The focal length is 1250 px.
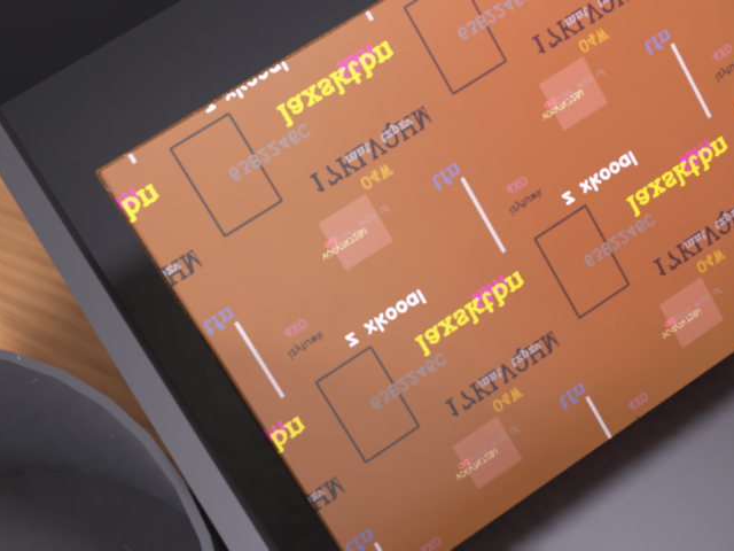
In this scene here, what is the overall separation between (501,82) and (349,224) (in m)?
0.065

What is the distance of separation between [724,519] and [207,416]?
19.3cm

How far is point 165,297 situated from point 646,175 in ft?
0.661

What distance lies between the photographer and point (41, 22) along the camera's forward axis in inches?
20.72

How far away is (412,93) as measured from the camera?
0.377m

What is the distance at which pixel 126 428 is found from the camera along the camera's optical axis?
356 millimetres

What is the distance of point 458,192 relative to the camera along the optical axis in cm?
38.3

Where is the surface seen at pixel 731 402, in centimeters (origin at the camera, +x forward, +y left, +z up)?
(45.2, -13.3, -4.6)

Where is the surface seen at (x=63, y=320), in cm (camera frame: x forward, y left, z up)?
(50.2, 12.2, -1.8)

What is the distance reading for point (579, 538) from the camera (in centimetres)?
43.7

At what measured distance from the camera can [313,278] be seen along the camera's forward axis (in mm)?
375

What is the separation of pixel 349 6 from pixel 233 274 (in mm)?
220

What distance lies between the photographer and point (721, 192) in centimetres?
40.5

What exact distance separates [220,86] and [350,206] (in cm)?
18.5

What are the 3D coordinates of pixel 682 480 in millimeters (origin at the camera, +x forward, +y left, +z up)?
(442, -113, -73)

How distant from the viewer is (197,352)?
48.6 cm

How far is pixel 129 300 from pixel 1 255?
0.062m

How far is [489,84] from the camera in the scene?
383mm
